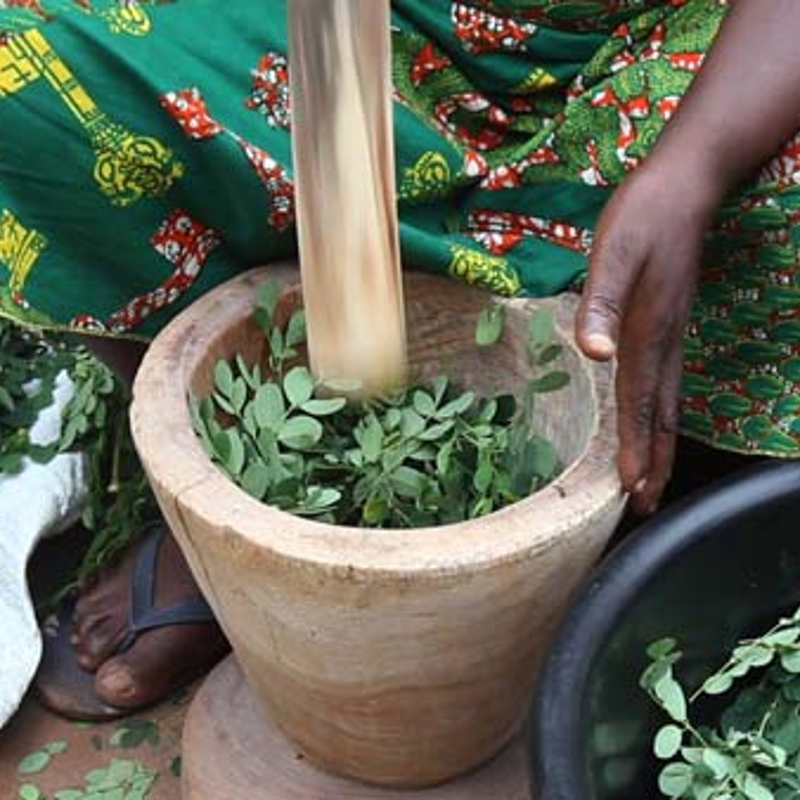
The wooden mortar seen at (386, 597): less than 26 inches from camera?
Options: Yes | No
No
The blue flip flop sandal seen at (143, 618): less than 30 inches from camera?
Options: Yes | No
No
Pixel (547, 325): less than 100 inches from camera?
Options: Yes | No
Yes
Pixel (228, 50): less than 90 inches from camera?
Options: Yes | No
Yes
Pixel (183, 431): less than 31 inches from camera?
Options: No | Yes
No
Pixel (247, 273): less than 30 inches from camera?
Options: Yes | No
No
